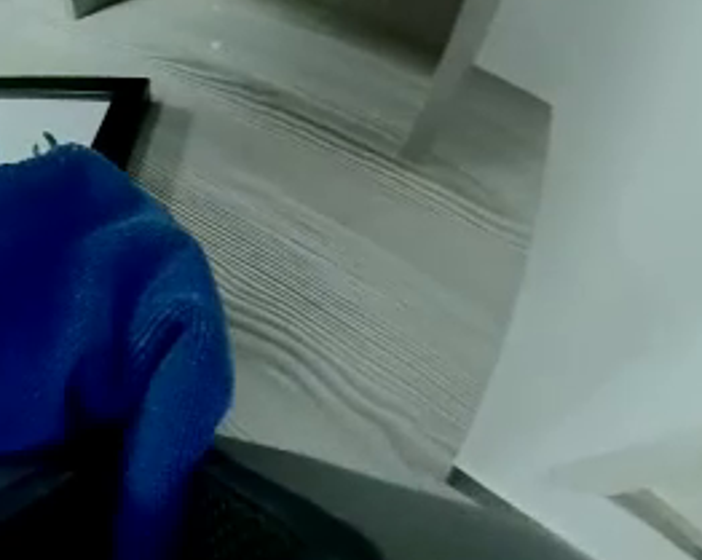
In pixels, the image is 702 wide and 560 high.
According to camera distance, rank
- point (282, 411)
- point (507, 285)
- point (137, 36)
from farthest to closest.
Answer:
point (137, 36) > point (507, 285) > point (282, 411)

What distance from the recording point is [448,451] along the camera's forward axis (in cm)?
14.5

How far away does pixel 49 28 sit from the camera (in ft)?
0.64

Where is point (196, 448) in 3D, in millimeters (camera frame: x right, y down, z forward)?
(-33, 41, 90)

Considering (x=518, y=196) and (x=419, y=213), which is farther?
(x=518, y=196)

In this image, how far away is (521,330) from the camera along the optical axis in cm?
17.7

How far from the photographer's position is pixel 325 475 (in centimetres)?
8.8

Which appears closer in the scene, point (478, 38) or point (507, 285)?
point (478, 38)

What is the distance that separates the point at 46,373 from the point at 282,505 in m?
0.06

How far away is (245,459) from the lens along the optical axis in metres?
0.09

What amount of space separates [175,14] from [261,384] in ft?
0.84

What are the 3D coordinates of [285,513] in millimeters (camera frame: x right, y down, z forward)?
(-9, 43, 72)

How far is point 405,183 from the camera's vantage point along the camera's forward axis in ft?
0.65

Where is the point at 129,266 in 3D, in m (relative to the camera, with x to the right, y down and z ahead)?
(-0.056, -0.002, 0.095)

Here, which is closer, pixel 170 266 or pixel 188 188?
pixel 170 266

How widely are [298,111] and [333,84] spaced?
0.117 ft

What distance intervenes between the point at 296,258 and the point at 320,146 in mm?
66

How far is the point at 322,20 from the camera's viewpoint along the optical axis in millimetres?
264

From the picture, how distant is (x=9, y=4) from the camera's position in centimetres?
20.2

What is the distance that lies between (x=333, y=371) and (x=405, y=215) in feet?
0.26

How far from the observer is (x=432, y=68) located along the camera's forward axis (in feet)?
0.85

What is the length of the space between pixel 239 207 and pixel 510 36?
8.32 inches

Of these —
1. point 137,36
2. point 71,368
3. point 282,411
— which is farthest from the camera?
point 137,36
